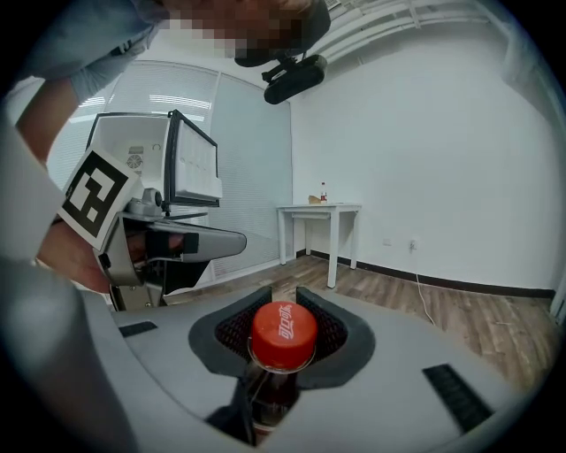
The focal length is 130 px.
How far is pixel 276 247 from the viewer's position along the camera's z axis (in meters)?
1.687

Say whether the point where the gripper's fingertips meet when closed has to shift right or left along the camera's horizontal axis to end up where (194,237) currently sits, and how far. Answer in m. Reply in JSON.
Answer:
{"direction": "left", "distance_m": 0.072}

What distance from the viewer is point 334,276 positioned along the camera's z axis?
3.586 feet

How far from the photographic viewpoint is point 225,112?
110.7 cm

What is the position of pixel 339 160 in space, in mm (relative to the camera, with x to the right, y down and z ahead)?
(669, -749, 1475)

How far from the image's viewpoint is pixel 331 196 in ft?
5.339

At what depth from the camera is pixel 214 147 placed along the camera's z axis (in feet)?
2.548

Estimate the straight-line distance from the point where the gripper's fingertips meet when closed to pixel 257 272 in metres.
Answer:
1.487

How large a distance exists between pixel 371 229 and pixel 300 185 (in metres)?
1.047

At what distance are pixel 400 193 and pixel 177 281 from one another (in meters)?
1.563

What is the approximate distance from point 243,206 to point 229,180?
29.9 centimetres

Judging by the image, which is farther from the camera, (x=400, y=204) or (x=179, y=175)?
(x=400, y=204)

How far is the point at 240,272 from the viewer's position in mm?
1371

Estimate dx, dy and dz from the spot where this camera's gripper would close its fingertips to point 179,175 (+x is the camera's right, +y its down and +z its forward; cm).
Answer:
(-43.0, -24.9, 35.7)

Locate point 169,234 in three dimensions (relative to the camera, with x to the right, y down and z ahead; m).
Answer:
(-0.095, 0.010, 0.091)

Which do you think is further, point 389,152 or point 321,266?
point 321,266

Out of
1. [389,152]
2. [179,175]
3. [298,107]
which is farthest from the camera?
[298,107]

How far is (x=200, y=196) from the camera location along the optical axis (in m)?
0.609

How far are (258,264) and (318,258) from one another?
83.9 centimetres

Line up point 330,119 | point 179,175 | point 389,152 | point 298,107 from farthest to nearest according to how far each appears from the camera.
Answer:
point 298,107, point 330,119, point 389,152, point 179,175

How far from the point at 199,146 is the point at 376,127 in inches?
63.77

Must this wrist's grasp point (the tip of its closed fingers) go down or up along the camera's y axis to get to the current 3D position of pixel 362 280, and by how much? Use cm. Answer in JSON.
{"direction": "down", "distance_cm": 51.9}

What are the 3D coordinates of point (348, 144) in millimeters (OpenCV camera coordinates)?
(748, -909, 1352)

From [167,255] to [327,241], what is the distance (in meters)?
1.811

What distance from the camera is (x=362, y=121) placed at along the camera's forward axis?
45.90 inches

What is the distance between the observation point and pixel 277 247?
1.698 metres
